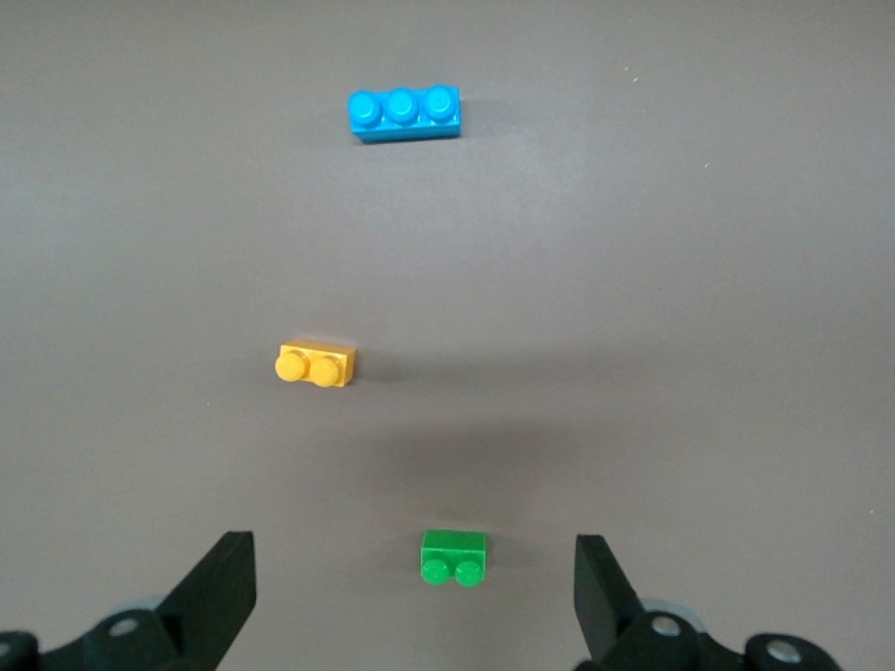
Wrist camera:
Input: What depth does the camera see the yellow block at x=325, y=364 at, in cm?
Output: Its depth is about 48.5 centimeters.
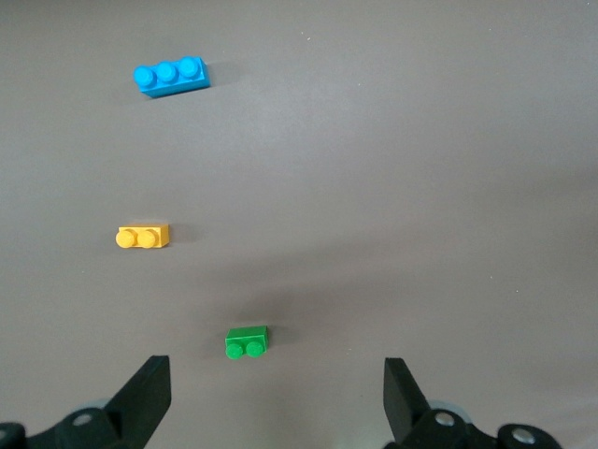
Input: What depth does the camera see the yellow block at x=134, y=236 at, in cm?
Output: Its depth is about 53.2 centimeters.
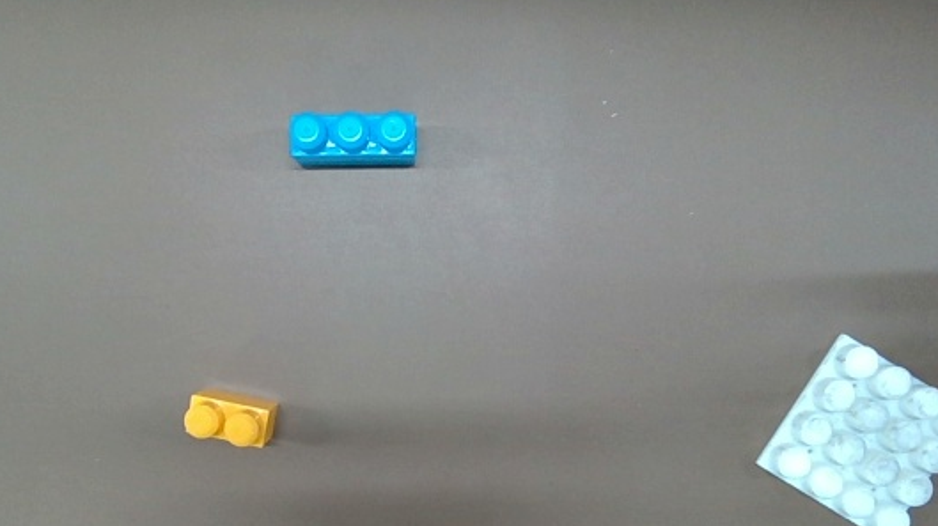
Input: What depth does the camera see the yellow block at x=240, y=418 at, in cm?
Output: Its depth is about 52.5 centimeters.
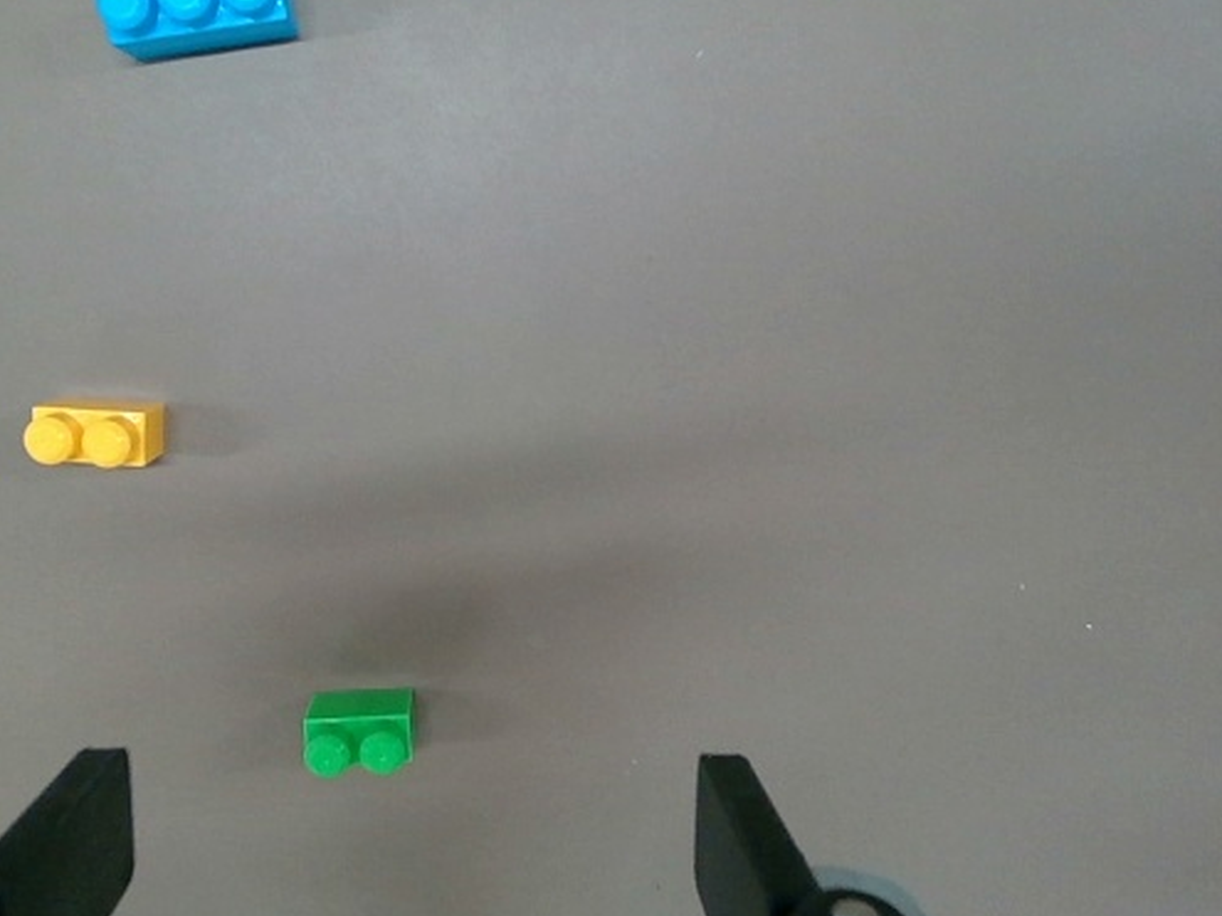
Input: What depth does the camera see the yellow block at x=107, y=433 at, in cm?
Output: Its depth is about 51.8 centimeters.
